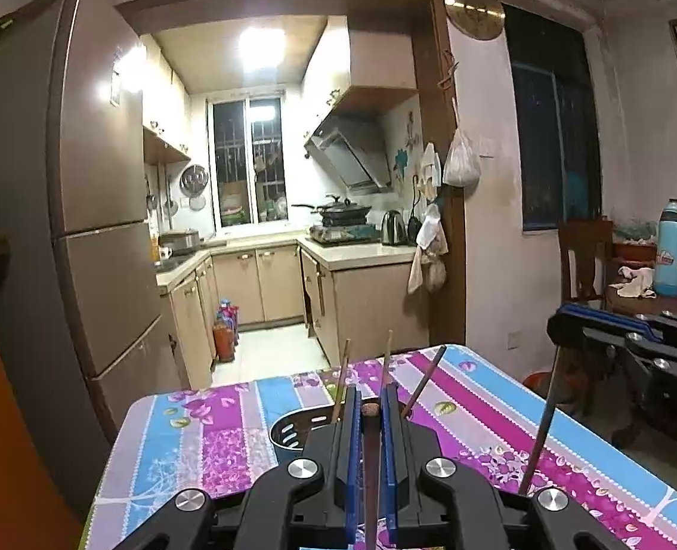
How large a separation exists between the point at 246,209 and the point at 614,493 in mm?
3656

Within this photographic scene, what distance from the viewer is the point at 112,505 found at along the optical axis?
37.8cm

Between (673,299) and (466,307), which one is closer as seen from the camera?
(673,299)

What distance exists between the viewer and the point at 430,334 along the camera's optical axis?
1.959m

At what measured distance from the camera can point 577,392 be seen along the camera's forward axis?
1523mm

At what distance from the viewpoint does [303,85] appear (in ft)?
10.143

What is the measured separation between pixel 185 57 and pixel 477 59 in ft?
6.800

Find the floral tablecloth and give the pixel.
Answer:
(203, 436)

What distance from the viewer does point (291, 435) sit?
38.7 centimetres

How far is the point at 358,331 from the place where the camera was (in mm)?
1887

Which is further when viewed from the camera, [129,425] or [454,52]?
[454,52]

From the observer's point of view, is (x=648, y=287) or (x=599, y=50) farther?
(x=599, y=50)

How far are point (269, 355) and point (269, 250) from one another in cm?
93.9

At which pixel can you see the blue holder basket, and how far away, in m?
[294, 430], 0.388 m

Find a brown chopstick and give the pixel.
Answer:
(370,496)

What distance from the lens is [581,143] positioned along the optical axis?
1.810 meters

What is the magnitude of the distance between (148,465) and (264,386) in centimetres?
30.6

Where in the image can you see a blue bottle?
[671,249]

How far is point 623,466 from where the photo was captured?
1.153 ft

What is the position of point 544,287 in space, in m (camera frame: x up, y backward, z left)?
(-0.057, -1.783, -1.117)

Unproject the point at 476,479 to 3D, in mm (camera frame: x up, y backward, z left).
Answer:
(-45, -69, -30)
